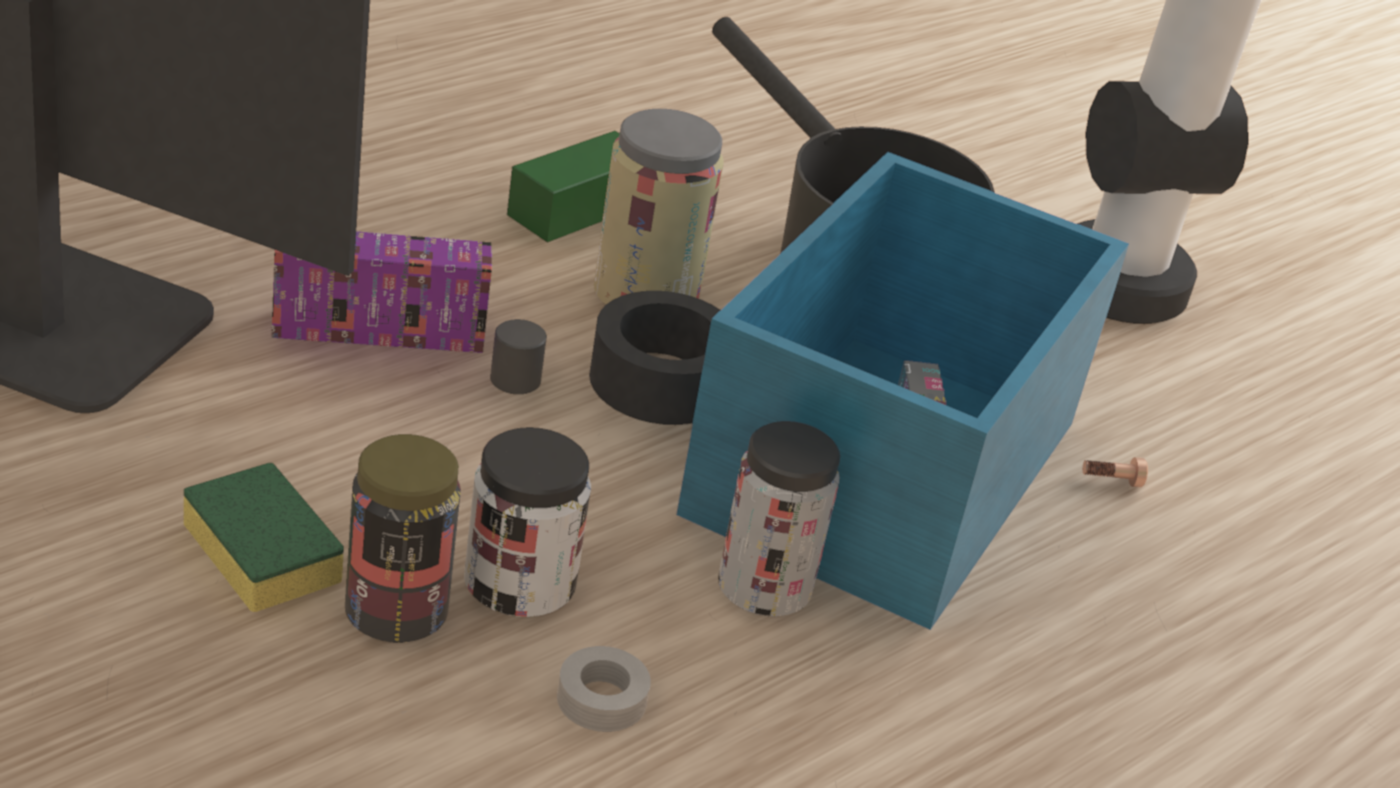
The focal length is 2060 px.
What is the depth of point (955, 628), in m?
1.41
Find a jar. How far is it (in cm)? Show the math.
Location: (527, 522)
Edge pixels: (512, 615), (541, 428)
Apparent size = √((541 - 512)² + (615 - 428)²) = 189 px
True size ≈ 12.5 cm
Distance from the camera = focal length × true size / apparent size = 2060 × 12.5 / 189 = 136.2 cm
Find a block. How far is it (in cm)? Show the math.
Location: (562, 188)
Edge pixels: (555, 151), (582, 228)
Apparent size = √((582 - 555)² + (228 - 151)²) = 82 px
True size ≈ 6.9 cm
Distance from the camera = focal length × true size / apparent size = 2060 × 6.9 / 82 = 173.3 cm
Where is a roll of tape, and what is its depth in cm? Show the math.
Location: (598, 705)
Edge pixels: (559, 681), (647, 696)
Apparent size = √((647 - 559)² + (696 - 681)²) = 89 px
True size ≈ 5.6 cm
Distance from the camera = focal length × true size / apparent size = 2060 × 5.6 / 89 = 129.6 cm
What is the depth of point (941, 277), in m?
1.62
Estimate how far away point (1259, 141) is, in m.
2.10
